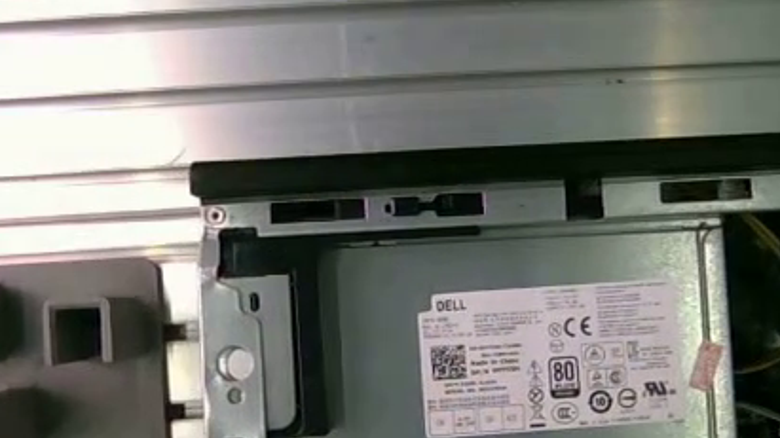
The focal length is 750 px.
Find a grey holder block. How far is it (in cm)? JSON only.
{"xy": [107, 328], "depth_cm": 33.4}
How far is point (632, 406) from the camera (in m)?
0.224
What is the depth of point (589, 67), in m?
0.390
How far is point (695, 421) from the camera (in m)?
0.224
